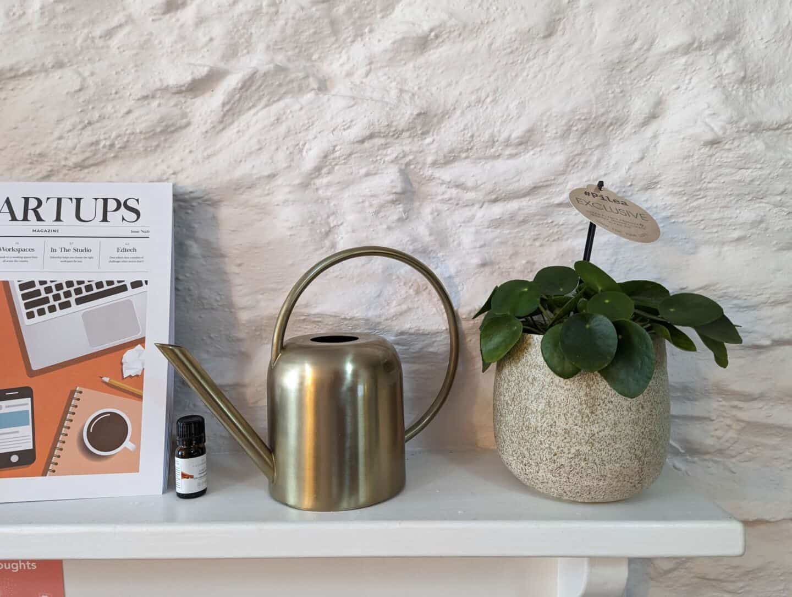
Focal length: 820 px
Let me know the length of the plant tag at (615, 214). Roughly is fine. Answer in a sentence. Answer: The real-world length of the plant tag at (615, 214) comes to approximately 0.09m.
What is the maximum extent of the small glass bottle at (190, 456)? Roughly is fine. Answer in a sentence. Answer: The estimated length of the small glass bottle at (190, 456) is 0.07m.
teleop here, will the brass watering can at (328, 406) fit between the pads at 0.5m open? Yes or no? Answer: Yes
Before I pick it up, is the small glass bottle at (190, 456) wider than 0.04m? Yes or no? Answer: No
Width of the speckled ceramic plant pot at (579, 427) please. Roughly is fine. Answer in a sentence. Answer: The width of the speckled ceramic plant pot at (579, 427) is 0.15m.
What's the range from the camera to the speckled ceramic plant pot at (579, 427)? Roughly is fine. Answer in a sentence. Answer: The speckled ceramic plant pot at (579, 427) has a depth from the camera of 0.68m.
